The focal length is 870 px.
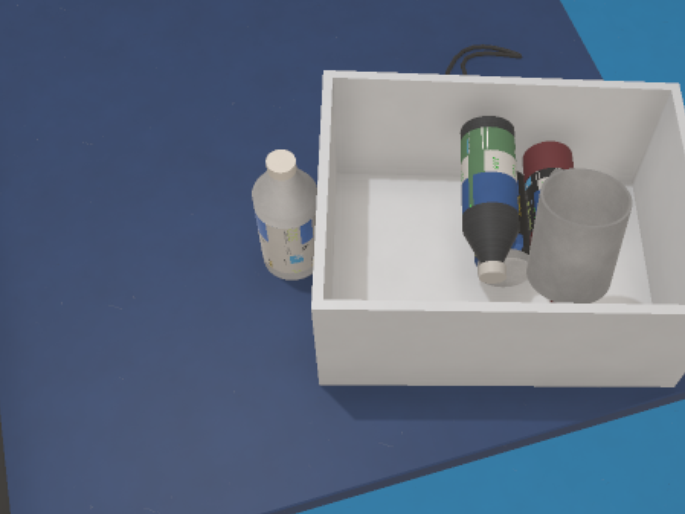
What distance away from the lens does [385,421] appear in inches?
36.75

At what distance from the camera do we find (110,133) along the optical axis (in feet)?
3.787

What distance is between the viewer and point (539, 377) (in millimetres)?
932

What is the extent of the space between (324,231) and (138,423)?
0.957ft

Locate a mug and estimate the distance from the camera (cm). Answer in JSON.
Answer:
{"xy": [572, 247], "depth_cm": 81.5}

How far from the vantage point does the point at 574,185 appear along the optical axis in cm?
87.0

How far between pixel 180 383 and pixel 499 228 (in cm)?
38.3

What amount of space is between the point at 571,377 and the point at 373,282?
0.837 feet

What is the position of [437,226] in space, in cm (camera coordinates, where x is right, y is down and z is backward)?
(11.6, -3.7, -106.7)

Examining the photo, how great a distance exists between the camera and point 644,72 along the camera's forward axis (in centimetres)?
208.2

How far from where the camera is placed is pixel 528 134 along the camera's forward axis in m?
1.035

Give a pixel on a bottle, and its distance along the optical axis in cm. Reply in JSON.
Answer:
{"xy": [286, 217], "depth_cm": 92.9}

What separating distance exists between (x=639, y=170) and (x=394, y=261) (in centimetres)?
33.2

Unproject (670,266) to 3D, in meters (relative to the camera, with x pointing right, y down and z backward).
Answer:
(0.366, 0.009, -0.942)

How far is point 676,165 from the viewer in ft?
3.065

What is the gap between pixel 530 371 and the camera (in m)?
0.919
